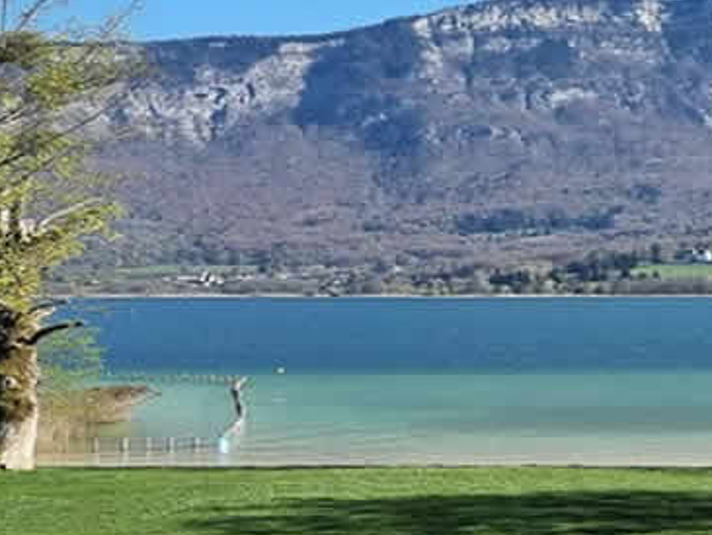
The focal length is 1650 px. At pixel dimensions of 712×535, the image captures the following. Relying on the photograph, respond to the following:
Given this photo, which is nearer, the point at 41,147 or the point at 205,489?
the point at 41,147

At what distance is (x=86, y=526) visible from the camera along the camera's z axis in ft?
65.0

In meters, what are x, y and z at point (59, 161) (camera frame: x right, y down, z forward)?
(-3.39, -1.23, 19.76)

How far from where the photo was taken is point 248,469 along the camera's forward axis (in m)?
29.2

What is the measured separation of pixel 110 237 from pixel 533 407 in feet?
139

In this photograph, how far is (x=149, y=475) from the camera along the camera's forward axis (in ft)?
90.6

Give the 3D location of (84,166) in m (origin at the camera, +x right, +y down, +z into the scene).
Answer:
(-4.26, -1.60, 27.15)

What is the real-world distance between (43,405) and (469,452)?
43.8 feet

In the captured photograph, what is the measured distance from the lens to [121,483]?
25477 mm

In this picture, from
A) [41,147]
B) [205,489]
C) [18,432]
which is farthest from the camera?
[18,432]

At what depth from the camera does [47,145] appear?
18.8 m

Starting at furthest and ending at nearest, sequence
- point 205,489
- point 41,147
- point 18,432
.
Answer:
point 18,432
point 205,489
point 41,147

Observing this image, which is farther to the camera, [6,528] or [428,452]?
[428,452]

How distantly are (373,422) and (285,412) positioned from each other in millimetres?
7419

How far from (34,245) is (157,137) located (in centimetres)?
1045

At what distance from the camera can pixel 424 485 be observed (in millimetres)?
24754

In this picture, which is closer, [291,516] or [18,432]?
[291,516]

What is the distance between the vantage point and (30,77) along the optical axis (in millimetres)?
18506

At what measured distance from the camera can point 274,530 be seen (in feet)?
63.0

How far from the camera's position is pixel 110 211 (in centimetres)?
2392

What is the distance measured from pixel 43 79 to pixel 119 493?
24.4 feet

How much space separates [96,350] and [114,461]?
856 cm

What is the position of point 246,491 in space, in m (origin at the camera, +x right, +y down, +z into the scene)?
(-1.52, 3.18, 23.90)
